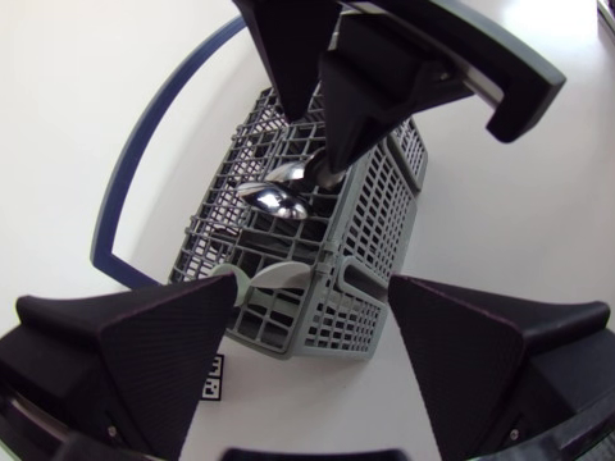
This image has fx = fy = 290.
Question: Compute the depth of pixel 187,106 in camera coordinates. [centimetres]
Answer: about 67.4 cm

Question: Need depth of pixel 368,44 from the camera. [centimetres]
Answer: about 6.7 cm

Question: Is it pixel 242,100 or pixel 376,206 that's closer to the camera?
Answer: pixel 376,206

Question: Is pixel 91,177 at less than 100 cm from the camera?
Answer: yes

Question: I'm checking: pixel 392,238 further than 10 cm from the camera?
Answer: yes

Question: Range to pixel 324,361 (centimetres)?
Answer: about 24.9 cm

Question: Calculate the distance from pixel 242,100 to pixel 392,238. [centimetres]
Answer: about 53.0 cm

